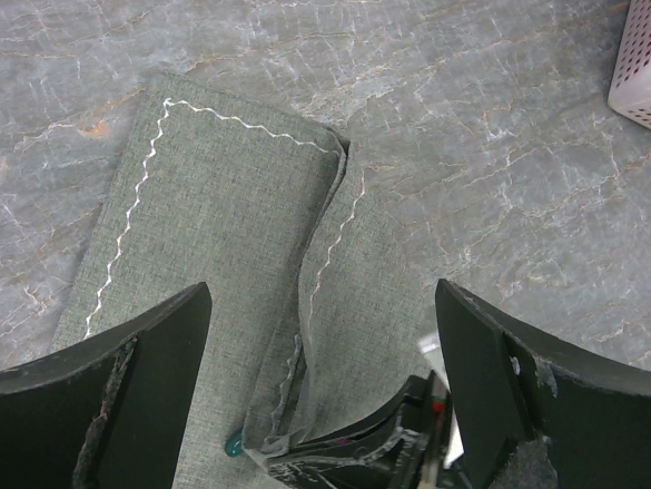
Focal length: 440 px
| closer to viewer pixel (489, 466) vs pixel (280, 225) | pixel (489, 466) |
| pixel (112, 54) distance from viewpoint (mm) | 355 |
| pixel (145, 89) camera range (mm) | 359 |
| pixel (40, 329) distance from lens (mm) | 329 |
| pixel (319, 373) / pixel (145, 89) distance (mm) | 280 |
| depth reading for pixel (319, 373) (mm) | 376 |
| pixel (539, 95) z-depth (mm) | 454 |
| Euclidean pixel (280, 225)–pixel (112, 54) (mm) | 198 |
